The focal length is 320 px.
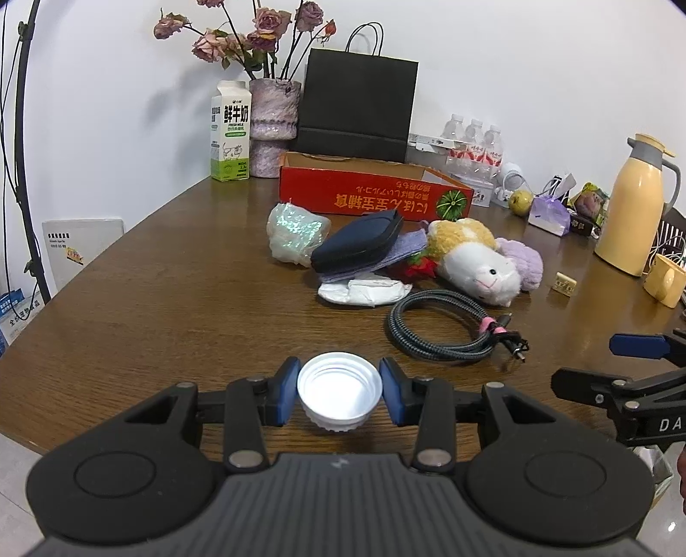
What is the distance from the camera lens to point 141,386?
16.4cm

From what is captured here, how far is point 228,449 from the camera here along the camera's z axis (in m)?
0.06

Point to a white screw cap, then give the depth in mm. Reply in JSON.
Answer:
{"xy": [339, 389], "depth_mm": 144}

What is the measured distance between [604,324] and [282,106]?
0.74m

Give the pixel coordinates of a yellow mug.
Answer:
(664,279)

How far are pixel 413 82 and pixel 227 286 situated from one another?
64.4cm

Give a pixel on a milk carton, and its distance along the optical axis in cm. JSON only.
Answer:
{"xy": [231, 132], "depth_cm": 63.3}

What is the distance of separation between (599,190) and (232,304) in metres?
1.12

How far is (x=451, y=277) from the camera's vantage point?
0.31 meters

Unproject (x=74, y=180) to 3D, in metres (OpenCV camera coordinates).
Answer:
(-0.905, -0.338, 0.765)

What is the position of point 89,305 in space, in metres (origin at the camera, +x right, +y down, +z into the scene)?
(-0.228, 0.023, 0.223)

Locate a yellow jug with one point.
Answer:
(636, 205)

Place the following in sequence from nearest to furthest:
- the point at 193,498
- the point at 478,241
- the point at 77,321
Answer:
the point at 193,498 → the point at 77,321 → the point at 478,241

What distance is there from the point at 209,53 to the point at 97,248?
782 millimetres

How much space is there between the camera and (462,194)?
1.703 ft

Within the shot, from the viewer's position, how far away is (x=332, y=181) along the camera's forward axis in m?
0.48

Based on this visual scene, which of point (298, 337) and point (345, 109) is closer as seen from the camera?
point (298, 337)

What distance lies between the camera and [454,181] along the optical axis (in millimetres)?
589

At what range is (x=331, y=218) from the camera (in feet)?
1.61

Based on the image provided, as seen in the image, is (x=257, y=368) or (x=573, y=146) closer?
(x=257, y=368)

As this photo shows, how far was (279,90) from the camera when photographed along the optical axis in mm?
629
